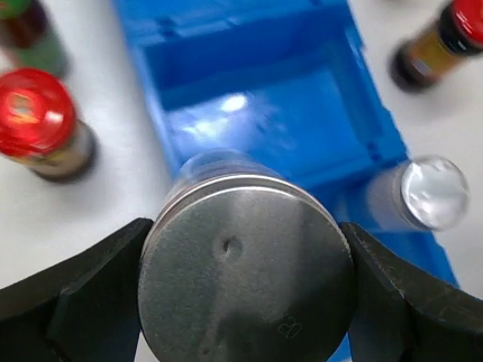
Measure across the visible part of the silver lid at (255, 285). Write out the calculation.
Actual size ≈ 5.6 cm
Opposite edges: (138, 285), (354, 285)
Size in pixels = 354 − 138 = 216 px
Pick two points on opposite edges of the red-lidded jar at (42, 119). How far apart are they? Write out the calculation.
Actual size ≈ 5.9 cm
Opposite edges: (7, 155), (68, 94)
Size in pixels = √((68 − 7)² + (155 − 94)²) = 86 px
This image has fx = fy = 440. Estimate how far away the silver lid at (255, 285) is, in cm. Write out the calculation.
Depth = focal length × actual size ÷ size in pixels = 440 × 5.6 ÷ 216 = 11.4 cm
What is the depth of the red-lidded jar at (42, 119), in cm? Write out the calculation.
Depth = focal length × actual size ÷ size in pixels = 440 × 5.9 ÷ 86 = 30.2 cm
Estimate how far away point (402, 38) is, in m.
0.54
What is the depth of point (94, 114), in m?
0.45
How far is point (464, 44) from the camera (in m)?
0.41
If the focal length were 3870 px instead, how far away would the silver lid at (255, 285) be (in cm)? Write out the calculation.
Depth = focal length × actual size ÷ size in pixels = 3870 × 5.6 ÷ 216 = 100.3 cm
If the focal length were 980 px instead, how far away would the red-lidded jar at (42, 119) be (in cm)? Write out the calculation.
Depth = focal length × actual size ÷ size in pixels = 980 × 5.9 ÷ 86 = 67.2 cm
